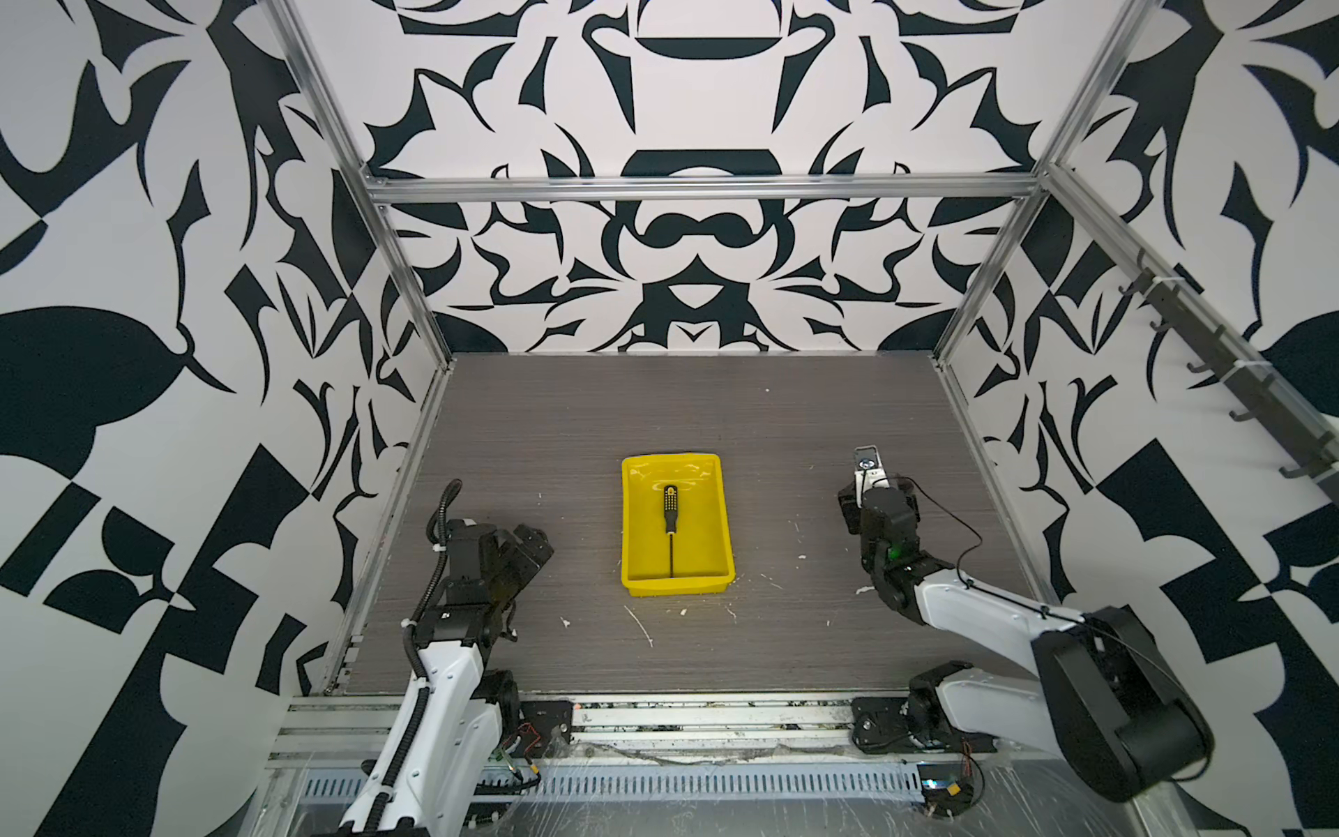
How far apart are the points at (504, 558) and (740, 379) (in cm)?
67.7
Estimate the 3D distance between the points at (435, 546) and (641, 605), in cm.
36.2
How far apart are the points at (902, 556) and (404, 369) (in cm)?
100.1
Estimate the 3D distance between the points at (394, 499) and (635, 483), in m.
0.487
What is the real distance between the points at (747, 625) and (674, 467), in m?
0.317
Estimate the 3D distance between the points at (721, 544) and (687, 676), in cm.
20.3
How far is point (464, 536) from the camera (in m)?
0.659
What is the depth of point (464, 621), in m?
0.595
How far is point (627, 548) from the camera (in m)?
0.859
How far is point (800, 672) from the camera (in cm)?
80.9
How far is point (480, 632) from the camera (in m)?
0.596
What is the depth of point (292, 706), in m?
0.783
